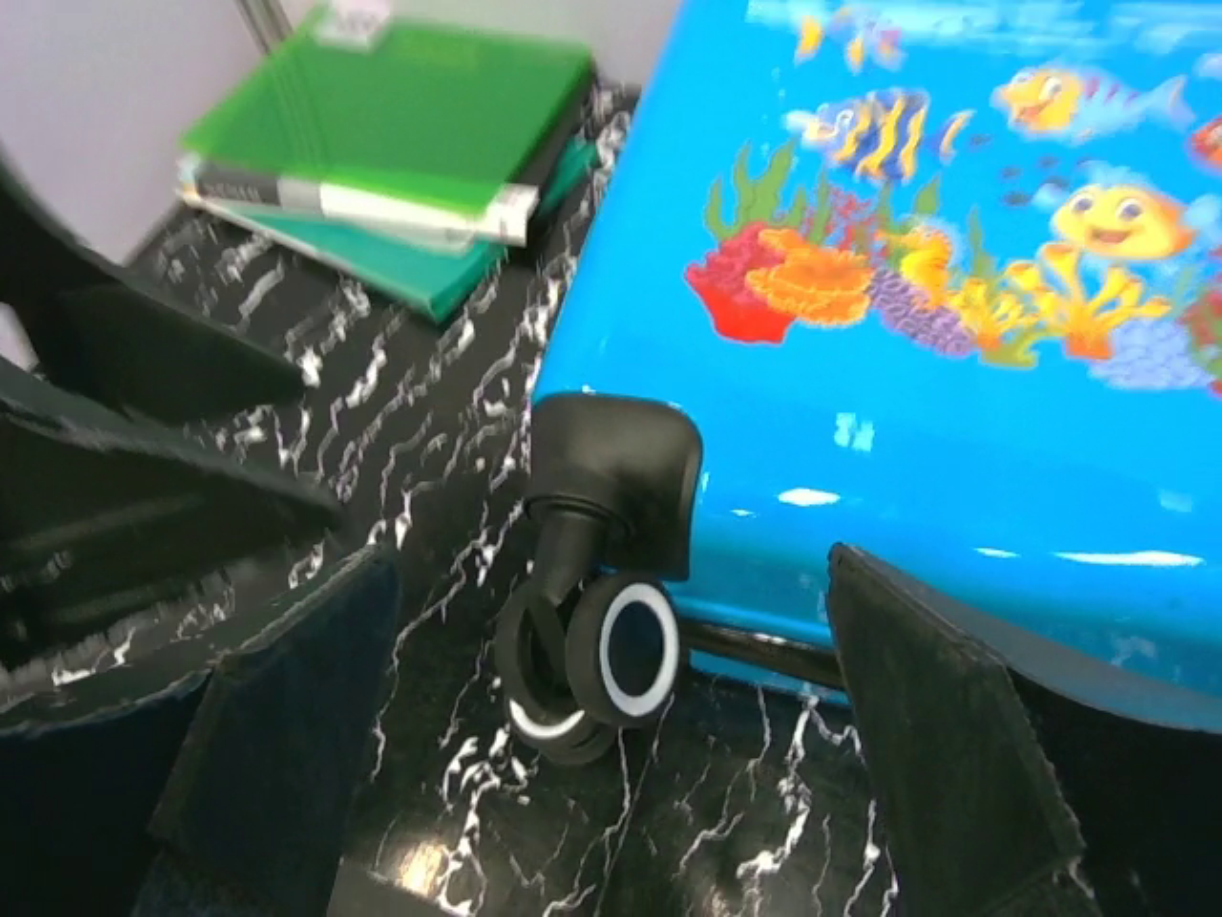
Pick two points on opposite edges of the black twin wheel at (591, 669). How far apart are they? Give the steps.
Actual span: about 6.7 cm
Opposite edges: (503, 684), (682, 655)
Span in the image = sqrt((682 - 503)^2 + (684 - 655)^2) = 181 px
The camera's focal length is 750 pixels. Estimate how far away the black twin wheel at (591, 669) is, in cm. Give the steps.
Distance from the camera = focal length * actual span / span in the image = 750 * 6.7 / 181 = 27.8 cm
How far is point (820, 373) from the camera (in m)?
0.273
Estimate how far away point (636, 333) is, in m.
0.292
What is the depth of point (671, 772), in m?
0.422
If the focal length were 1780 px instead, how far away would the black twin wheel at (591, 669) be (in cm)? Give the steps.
Distance from the camera = focal length * actual span / span in the image = 1780 * 6.7 / 181 = 65.9 cm
